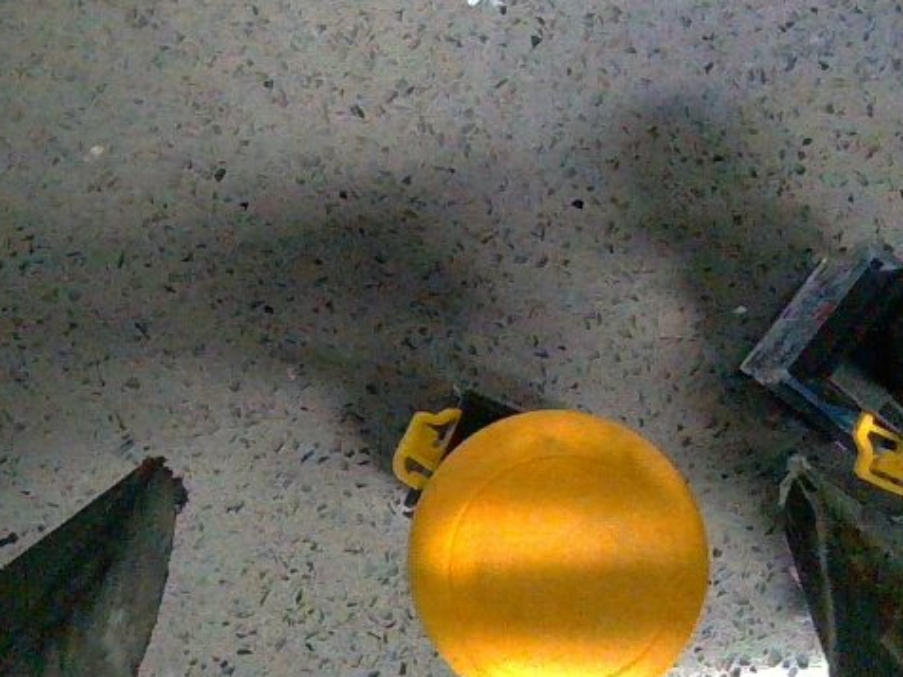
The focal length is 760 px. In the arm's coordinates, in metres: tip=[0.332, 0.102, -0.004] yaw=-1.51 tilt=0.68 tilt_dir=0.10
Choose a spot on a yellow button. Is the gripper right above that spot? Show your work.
Yellow button: pixel (558, 558)
Going straight down, the gripper lands at: (473, 488)
Gap right in the image ≈ 0.010 m
Gap up in the image ≈ -0.008 m
Image right, in the arm's axes = (cos(yaw), sin(yaw)) = (cos(-1.51), sin(-1.51)) = (0.061, -0.998)
Image up, in the arm's axes = (-sin(yaw), cos(yaw)) = (0.998, 0.061)
Move = gap right × image right + gap up × image up = 0.010 × (0.061, -0.998) + (-0.008) × (0.998, 0.061) = (-0.007, -0.010) m
Goal = tip + move = (0.332, 0.102) + (-0.007, -0.010) = (0.325, 0.092) m
Length of the move = √((-0.007)² + (-0.010)²) = 0.012 m
Lined up (within 0.02 m)? 0.012 < 0.02, so yes
